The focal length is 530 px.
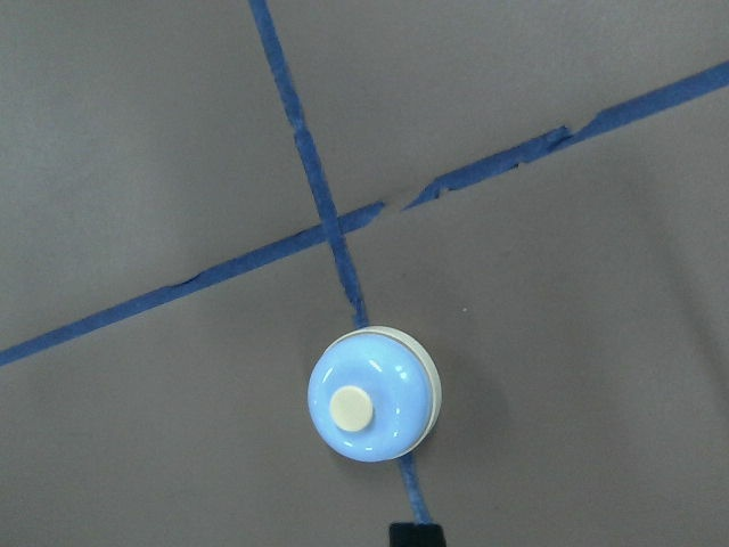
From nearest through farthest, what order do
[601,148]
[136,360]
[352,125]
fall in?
[601,148]
[352,125]
[136,360]

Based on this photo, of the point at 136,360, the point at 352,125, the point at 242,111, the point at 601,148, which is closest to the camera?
the point at 601,148

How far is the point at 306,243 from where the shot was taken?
28.6 centimetres

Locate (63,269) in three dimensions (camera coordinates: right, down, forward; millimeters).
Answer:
(-196, -1, 341)

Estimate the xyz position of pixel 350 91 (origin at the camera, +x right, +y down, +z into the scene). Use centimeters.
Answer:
(-0.8, -9.5, 27.9)

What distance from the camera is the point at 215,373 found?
1.001 feet

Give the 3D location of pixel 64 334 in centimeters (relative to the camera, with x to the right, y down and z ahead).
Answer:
(-19.5, 4.1, 34.0)

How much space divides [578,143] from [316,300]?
15.2cm

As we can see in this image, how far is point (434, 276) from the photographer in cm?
26.5

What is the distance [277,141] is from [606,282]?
0.184m

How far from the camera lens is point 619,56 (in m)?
0.239

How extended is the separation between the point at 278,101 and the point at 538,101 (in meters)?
0.138

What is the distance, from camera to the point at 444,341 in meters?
0.263

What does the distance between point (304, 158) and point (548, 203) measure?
129 mm

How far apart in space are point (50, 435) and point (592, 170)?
36.2 centimetres

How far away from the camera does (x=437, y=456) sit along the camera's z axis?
0.866 ft

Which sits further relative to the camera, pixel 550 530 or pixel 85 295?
pixel 85 295

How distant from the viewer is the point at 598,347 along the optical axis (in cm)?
24.1

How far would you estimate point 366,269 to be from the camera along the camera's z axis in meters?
0.276

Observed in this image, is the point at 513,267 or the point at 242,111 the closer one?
the point at 513,267

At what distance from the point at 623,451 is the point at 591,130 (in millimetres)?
147

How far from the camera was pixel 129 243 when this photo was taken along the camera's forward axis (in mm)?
324

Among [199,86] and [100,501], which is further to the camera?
[100,501]
